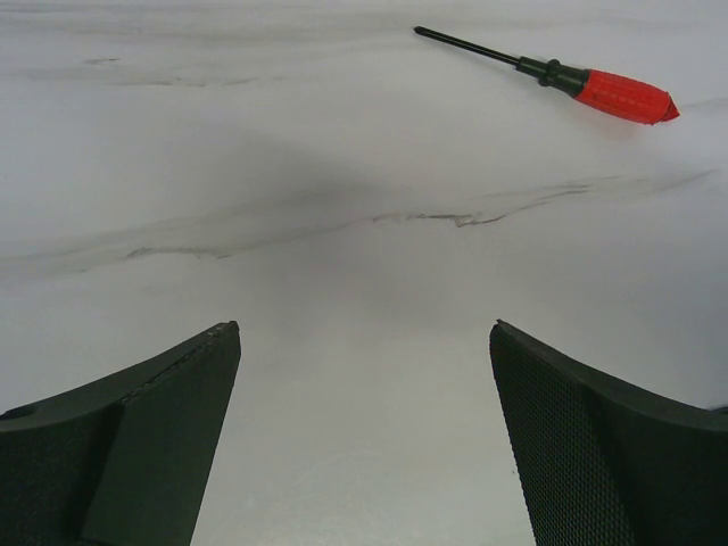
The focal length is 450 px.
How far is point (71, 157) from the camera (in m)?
0.226
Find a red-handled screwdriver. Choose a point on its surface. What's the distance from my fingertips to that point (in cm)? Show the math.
Where the fingertips would meet: pixel (345, 328), depth: about 15.0 cm
Red-handled screwdriver: pixel (602, 93), depth: about 27.4 cm
Forward = object depth - fingertip depth = 27.4 - 15.0 = 12.4 cm
Right of the fingertips: about 15.4 cm
Down from the fingertips: about -13.0 cm
Distance = sqrt(forward^2 + right^2 + down^2) = sqrt(12.4^2 + 15.4^2 + (-13.0)^2) = 23.7 cm
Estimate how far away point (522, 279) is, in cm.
25.8
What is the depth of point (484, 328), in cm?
24.9
